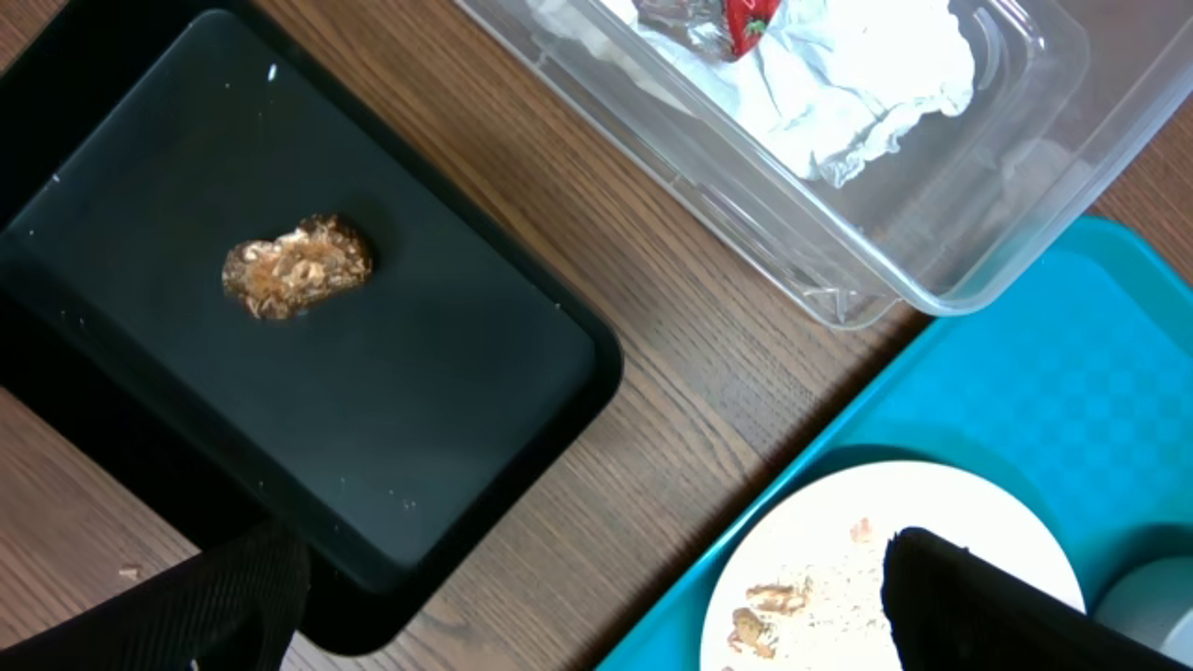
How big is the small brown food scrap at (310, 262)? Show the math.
Real size ≈ 6.5 cm
Edge pixels: (230, 294), (364, 242)
Size in the image = √((364 - 230)² + (294 - 242)²) = 144 px
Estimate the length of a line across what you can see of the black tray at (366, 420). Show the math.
Real size ≈ 19.0 cm
Edge pixels: (101, 465), (395, 138)
Size in the image = √((395 - 101)² + (465 - 138)²) = 440 px
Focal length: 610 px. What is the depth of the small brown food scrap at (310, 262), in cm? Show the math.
Depth = focal length · real size / size in the image = 610 · 6.5 / 144 = 27.5 cm
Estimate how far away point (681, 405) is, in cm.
30.2
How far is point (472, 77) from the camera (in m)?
0.294
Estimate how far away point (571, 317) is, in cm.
29.6
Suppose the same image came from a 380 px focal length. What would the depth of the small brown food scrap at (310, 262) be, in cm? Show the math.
Depth = focal length · real size / size in the image = 380 · 6.5 / 144 = 17.2 cm
